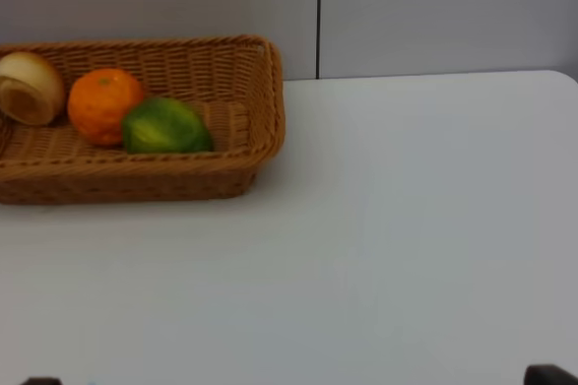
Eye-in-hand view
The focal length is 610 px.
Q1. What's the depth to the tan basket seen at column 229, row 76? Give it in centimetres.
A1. The depth is 62.1 centimetres.

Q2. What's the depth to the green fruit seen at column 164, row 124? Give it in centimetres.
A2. The depth is 50.6 centimetres.

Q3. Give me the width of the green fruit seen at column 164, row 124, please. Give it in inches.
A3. It's about 2.7 inches across.

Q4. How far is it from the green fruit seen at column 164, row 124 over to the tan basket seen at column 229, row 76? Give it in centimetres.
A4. About 14.2 centimetres, straight-line.

